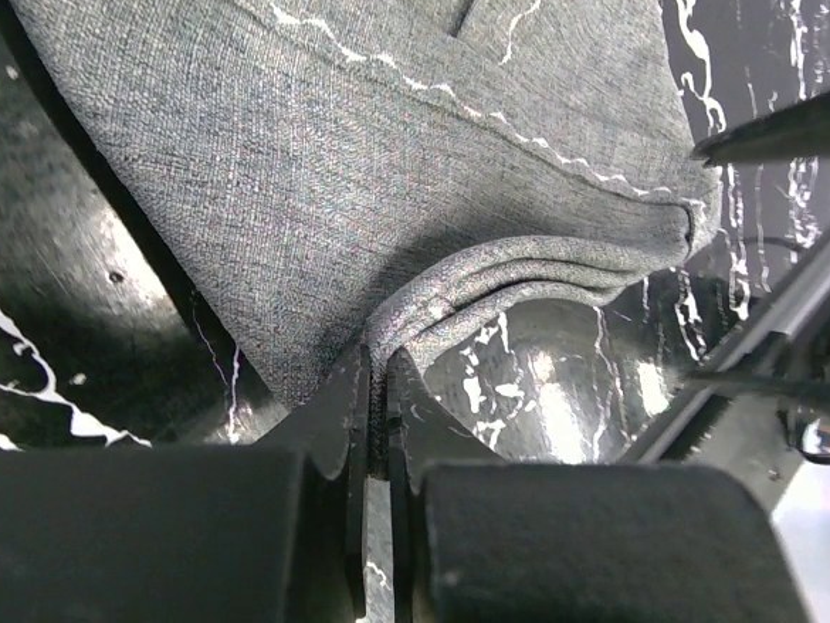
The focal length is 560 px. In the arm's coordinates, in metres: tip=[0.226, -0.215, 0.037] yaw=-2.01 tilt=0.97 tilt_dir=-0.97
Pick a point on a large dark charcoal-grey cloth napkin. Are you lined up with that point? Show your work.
Large dark charcoal-grey cloth napkin: pixel (412, 136)
Going straight down, the gripper lands at: (383, 359)
Offset right in the picture ≈ 0.024 m
Offset up in the picture ≈ 0.064 m
Picture right, in the arm's axes = (cos(yaw), sin(yaw)) = (cos(-2.01), sin(-2.01)) = (-0.425, -0.905)
Picture up, in the arm's axes = (-sin(yaw), cos(yaw)) = (0.905, -0.425)
Move = offset right × picture right + offset up × picture up = 0.024 × (-0.425, -0.905) + 0.064 × (0.905, -0.425) = (0.048, -0.049) m
New position = tip + move = (0.226, -0.215) + (0.048, -0.049) = (0.274, -0.264) m
Length of the move = √(0.048² + (-0.049)²) = 0.069 m
Lined up (within 0.02 m)? 0.069 ≥ 0.02, so no
